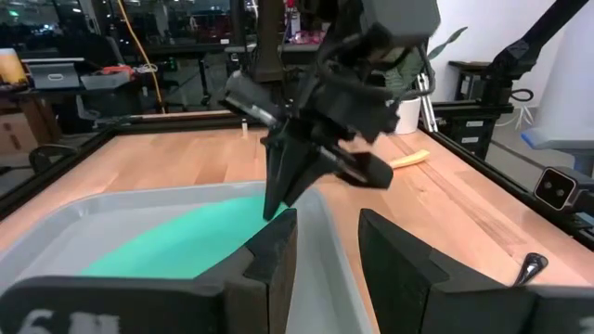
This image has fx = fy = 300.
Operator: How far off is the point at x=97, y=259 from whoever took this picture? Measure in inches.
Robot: That's 13.0 inches.
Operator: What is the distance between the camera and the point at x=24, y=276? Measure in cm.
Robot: 31.1 centimeters or so.
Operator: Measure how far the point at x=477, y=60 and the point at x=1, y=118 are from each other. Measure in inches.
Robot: approx 164.0 inches
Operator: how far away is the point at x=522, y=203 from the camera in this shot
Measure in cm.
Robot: That's 42.1 centimeters.
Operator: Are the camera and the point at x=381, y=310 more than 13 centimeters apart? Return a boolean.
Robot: False
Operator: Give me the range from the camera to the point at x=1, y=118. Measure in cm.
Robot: Estimated at 233.8 centimeters.
